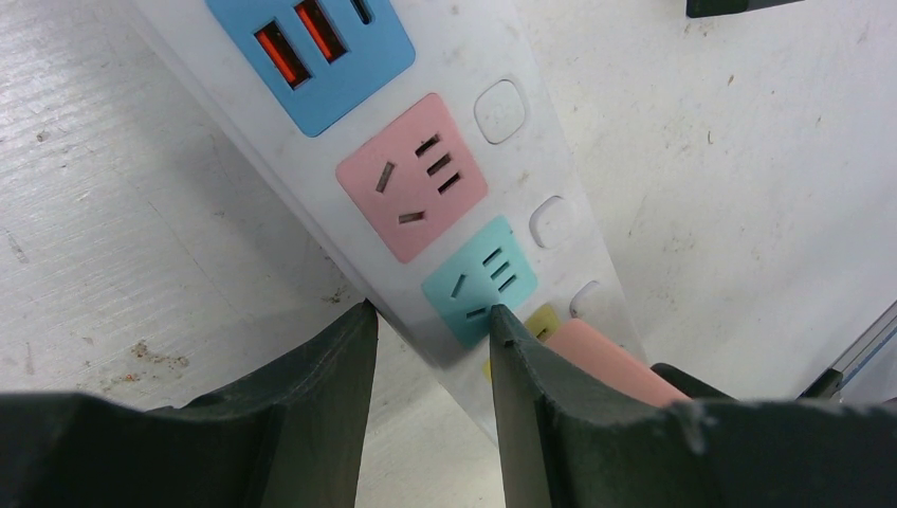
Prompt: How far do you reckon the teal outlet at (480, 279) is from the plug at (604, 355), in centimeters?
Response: 4.3

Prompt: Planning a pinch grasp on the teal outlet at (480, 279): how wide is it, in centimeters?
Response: 3.4

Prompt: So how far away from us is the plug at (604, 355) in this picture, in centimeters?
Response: 13.7

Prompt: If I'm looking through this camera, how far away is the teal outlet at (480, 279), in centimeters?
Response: 14.2

